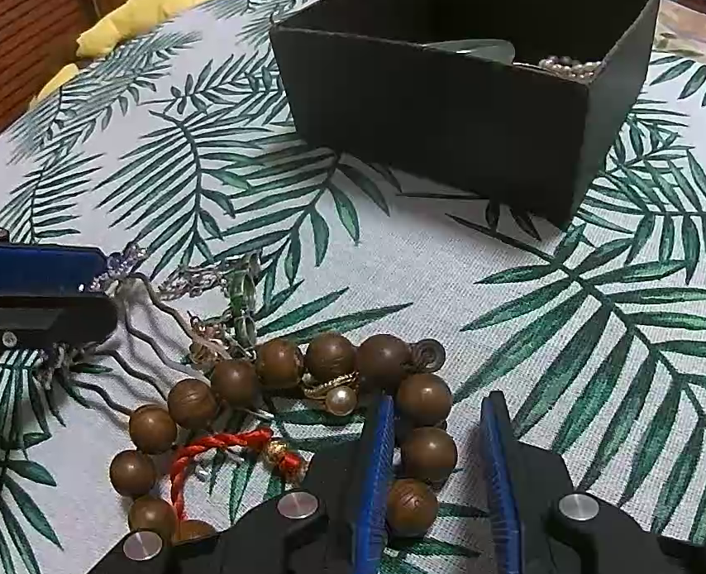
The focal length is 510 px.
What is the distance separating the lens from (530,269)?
0.509ft

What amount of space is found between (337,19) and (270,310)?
0.444ft

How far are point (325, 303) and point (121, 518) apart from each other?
3.66 inches

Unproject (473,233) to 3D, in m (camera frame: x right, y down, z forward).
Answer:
(0.041, -0.018, 0.170)

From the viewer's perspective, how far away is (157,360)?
6.32 inches

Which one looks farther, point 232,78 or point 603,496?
point 232,78

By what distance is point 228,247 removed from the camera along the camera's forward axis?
18.8cm

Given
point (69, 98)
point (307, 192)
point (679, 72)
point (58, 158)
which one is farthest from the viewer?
point (69, 98)

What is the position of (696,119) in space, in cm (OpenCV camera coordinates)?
(16.1, -8.2, 19.4)

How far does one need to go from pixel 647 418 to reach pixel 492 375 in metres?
0.045

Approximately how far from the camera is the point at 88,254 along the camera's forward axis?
0.578 feet

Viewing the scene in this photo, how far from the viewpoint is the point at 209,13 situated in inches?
15.64

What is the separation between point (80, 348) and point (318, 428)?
3.94 inches

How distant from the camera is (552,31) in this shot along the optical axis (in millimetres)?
223

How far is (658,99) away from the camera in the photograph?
0.207 meters

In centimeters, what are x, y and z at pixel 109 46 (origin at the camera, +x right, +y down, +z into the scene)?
(-36.6, -33.8, 61.9)

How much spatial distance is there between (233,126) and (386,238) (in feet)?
0.397

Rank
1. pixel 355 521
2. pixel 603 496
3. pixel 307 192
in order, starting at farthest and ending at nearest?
pixel 307 192 → pixel 603 496 → pixel 355 521

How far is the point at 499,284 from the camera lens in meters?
0.154

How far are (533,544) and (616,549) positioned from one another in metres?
0.014

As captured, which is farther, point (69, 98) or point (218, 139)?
point (69, 98)

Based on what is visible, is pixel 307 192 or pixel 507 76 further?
pixel 307 192

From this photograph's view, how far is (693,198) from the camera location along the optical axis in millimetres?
162
